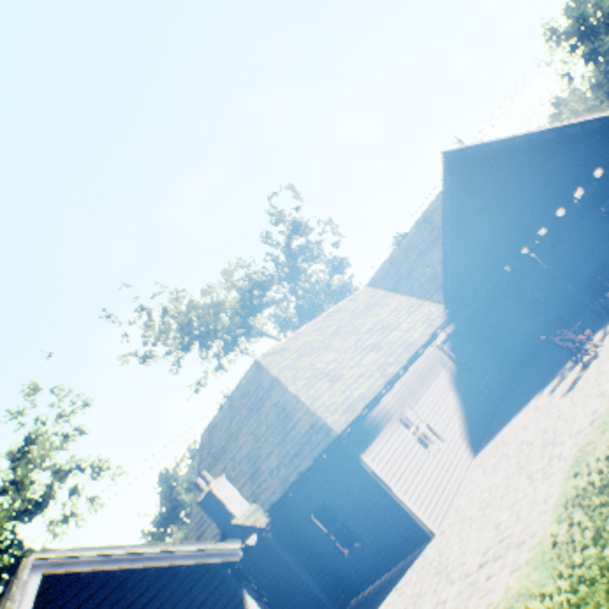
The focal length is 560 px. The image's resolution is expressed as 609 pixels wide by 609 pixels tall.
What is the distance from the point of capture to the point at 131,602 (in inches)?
410

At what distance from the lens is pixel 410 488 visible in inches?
603

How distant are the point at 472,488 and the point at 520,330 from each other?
29.4ft

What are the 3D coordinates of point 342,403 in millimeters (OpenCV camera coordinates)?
(1175, 2832, 16718)

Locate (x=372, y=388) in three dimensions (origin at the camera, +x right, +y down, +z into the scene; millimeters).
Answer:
(2121, 2469, 17248)

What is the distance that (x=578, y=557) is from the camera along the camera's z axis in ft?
25.4

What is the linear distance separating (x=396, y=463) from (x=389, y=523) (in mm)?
1502

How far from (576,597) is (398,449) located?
9.06 meters

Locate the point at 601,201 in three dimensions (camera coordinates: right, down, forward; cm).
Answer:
(1050, -364, 1881)

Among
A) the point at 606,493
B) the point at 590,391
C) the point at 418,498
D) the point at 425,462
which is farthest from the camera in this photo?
the point at 425,462

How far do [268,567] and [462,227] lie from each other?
13685mm

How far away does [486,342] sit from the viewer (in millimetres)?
22773

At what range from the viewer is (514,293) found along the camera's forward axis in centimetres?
2658

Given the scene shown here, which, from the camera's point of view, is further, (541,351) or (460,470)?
(541,351)

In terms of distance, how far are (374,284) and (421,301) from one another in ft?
17.8

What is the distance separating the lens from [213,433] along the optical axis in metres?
24.8

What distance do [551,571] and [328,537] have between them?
31.3ft

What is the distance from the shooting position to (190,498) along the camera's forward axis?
6556 centimetres

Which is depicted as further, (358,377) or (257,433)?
(257,433)

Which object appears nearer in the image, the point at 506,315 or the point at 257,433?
the point at 257,433

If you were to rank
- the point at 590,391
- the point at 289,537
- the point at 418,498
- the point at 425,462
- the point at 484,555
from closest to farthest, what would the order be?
the point at 484,555, the point at 590,391, the point at 418,498, the point at 425,462, the point at 289,537

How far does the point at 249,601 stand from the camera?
11.4 m

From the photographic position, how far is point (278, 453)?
18033 millimetres
